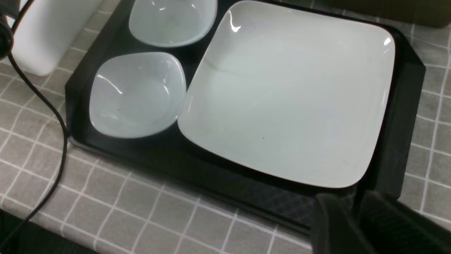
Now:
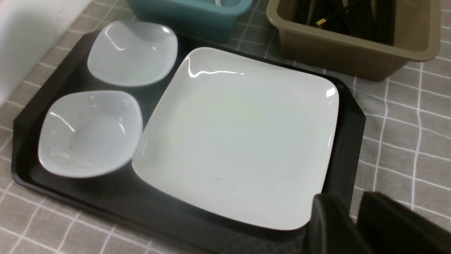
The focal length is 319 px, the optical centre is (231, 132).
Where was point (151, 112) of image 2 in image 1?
[193, 72]
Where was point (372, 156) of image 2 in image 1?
[432, 111]
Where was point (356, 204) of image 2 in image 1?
[413, 162]
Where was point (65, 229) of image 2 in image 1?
[119, 187]
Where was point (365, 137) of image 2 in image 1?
[424, 90]
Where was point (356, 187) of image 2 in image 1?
[412, 144]
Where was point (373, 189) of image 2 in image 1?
[432, 146]
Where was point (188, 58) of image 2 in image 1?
[229, 11]
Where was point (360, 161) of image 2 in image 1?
[418, 116]
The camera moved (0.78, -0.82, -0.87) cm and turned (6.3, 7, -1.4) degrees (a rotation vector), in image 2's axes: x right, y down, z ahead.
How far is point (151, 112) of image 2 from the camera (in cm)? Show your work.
Match in image 1: (193, 72)
Lens distortion: small
Without the rotation = (193, 72) rotated by (-6.3, -7, 1.4) degrees = (155, 105)
Parallax in y = 105 - 112 = -7 px, too small to triangulate
Estimated depth: about 45.4 cm
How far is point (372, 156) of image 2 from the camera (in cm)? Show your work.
Match in image 1: (432, 111)
Lens distortion: small
Without the rotation = (432, 111) rotated by (-6.3, -7, 1.4) degrees = (381, 151)
Parallax in x = 381 - 372 = 9 px, too small to triangulate
Estimated depth: about 43.0 cm
